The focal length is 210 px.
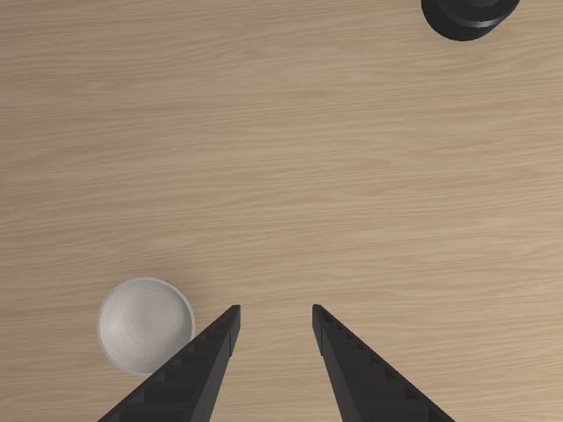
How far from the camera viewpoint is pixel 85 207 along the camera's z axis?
230 millimetres

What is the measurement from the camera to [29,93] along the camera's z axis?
230 millimetres

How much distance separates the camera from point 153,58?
22.9cm

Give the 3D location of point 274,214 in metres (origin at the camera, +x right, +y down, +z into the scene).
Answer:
(-0.008, 0.003, 0.228)

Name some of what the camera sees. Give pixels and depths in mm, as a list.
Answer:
- bowl [144, 324]: 226 mm

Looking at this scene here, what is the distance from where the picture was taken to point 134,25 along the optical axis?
0.229 meters

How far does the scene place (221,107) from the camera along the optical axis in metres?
0.228

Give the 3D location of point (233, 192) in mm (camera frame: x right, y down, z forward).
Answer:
(-52, -20, 228)

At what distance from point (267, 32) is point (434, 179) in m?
0.238

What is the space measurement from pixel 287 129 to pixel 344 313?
0.679 feet

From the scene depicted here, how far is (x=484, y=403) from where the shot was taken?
226 millimetres

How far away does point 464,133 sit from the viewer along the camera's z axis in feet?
0.739

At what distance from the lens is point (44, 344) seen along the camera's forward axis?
23.1 cm

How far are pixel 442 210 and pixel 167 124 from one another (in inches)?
12.21

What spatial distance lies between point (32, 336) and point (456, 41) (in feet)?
1.830
